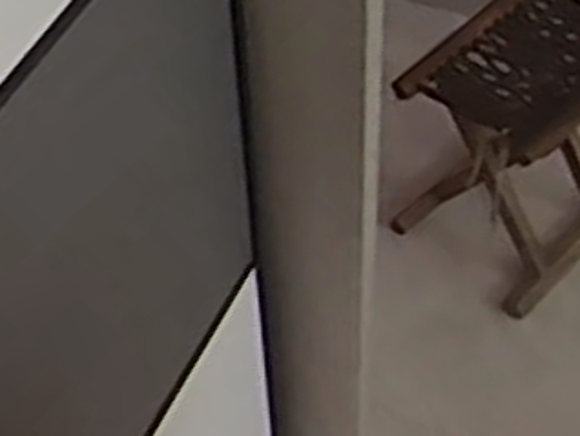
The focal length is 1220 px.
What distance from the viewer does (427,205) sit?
170.0 centimetres

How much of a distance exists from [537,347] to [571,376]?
5.8 centimetres

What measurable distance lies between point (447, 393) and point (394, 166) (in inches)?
15.76

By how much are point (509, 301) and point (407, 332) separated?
0.500 feet

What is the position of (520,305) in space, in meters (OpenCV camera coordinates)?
(0.302, 0.115, 1.628)

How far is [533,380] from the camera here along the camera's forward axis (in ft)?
5.118

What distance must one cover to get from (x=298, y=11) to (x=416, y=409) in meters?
1.047

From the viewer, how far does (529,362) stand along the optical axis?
1573mm

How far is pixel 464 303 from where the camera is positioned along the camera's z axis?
5.375 ft

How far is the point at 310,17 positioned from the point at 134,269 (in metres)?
0.161

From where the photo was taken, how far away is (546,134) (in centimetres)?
149.2

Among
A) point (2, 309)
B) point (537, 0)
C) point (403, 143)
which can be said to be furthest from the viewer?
point (403, 143)

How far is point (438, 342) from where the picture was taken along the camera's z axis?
158.1 cm

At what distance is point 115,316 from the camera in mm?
617

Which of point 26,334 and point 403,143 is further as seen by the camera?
point 403,143

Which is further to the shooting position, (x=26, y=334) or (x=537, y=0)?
(x=537, y=0)

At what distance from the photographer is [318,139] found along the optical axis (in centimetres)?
60.9

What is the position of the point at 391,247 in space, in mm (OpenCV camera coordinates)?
(140, 40, 1707)

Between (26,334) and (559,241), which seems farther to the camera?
(559,241)

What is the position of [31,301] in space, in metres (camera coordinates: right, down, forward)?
(-0.131, 0.043, 0.611)

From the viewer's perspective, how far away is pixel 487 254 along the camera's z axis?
1.771m

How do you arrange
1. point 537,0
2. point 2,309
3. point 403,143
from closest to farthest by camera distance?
point 2,309
point 537,0
point 403,143

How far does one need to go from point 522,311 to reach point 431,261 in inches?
5.74
